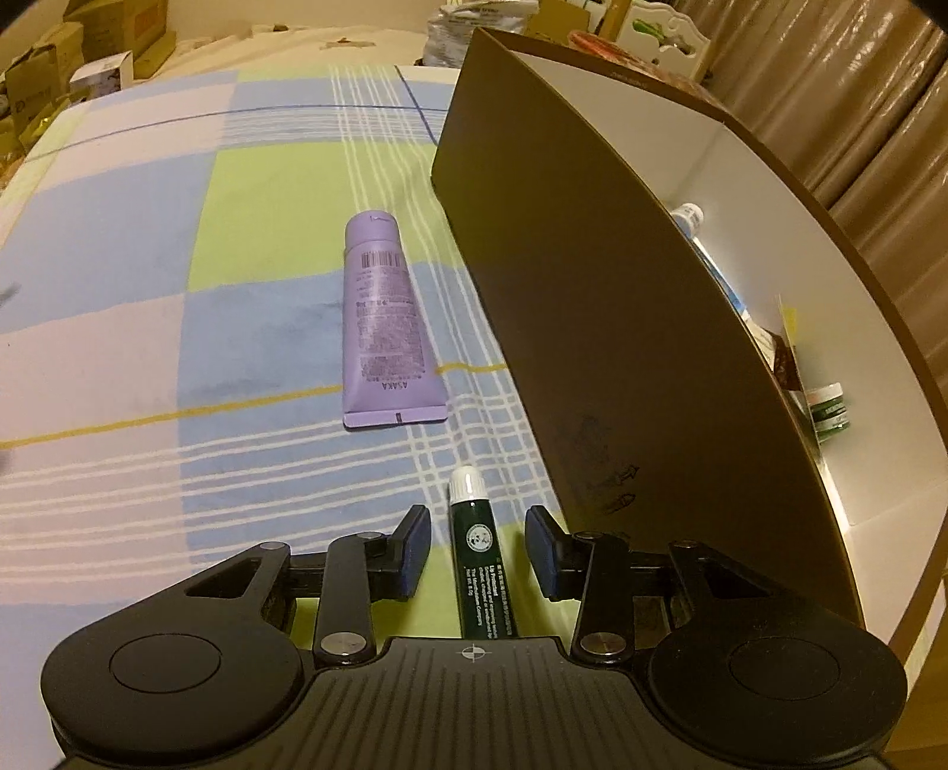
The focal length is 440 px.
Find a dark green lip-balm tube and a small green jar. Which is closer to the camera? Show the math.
Dark green lip-balm tube: pixel (481, 563), depth ≈ 15.6 cm
Small green jar: pixel (830, 409), depth ≈ 23.1 cm
Depths: 15.6 < 23.1
Closer to the camera: dark green lip-balm tube
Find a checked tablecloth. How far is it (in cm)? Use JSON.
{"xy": [149, 297], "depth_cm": 17.6}
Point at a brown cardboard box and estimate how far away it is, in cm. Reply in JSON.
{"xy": [593, 332], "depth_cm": 15.1}
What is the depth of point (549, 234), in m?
0.164
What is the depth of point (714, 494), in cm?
10.9
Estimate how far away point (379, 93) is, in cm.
33.3
